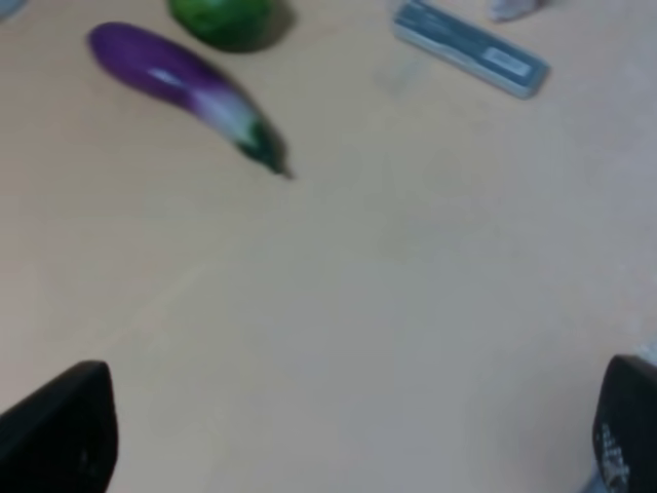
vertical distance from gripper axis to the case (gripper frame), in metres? up by 0.028 metres
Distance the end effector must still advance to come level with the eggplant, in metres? ~0.380 metres
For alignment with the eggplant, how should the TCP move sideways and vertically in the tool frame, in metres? left by 0.112 metres and up by 0.004 metres
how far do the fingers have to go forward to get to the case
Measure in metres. ~0.403 metres
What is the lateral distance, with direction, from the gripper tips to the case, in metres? right by 0.105 metres
